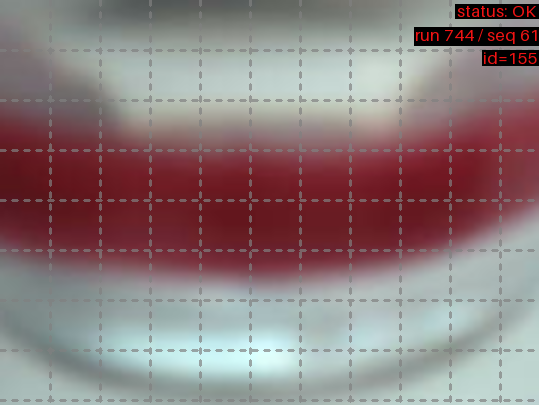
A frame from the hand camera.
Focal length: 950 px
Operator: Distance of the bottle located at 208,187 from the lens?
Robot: About 35.5 cm
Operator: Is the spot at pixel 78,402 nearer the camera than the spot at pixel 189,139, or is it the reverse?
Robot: The spot at pixel 78,402
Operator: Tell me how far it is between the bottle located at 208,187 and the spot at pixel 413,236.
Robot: About 7.8 cm
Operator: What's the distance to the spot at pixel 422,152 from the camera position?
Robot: About 37.4 cm
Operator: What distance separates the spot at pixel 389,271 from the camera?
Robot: About 32.8 cm
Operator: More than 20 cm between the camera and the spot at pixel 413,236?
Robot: Yep
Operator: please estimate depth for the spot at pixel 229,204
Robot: About 34.9 cm
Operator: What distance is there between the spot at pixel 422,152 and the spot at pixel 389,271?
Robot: About 6.7 cm
